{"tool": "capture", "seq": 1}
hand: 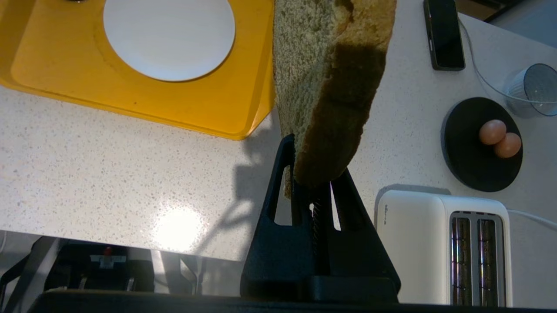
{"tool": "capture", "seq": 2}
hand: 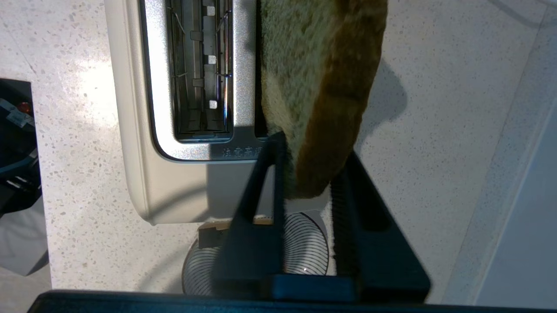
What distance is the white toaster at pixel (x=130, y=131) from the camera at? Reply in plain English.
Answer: About 139 millimetres.
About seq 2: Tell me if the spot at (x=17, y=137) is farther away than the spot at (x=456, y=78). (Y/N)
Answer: Y.
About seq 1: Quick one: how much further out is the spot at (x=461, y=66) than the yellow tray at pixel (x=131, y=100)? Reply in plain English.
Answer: The spot at (x=461, y=66) is farther by 129 millimetres.
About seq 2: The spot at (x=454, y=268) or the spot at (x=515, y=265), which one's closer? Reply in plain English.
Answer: It's the spot at (x=515, y=265).
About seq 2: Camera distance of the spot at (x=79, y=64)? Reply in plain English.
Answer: It's 249 millimetres away.
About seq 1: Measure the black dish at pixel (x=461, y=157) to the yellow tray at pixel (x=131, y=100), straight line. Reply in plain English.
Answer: approx 594 millimetres
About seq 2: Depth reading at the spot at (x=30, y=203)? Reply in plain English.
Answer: Maybe 825 millimetres.
